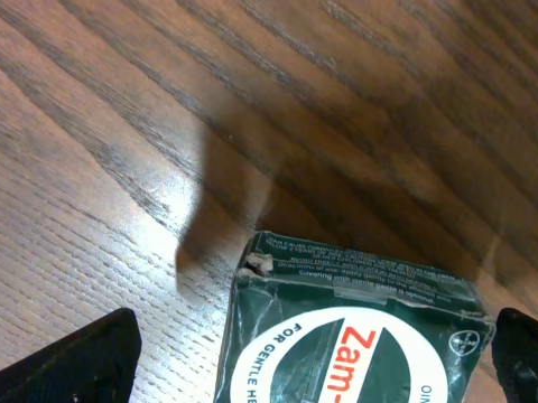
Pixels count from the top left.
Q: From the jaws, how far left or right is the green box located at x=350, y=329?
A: Right 10 mm.
